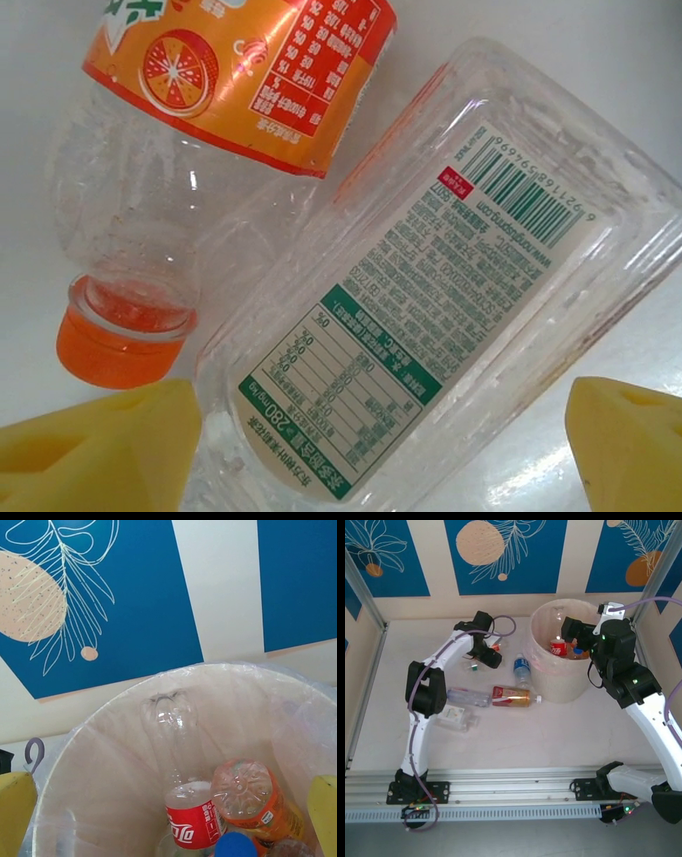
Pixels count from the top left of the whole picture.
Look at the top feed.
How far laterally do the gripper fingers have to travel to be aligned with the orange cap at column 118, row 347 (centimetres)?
6.4 centimetres left

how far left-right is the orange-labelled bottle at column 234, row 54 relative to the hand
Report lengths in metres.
0.027 metres left

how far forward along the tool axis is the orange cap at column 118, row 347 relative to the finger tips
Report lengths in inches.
0.7 inches

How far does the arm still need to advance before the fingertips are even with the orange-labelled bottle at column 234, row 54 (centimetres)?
1.8 centimetres

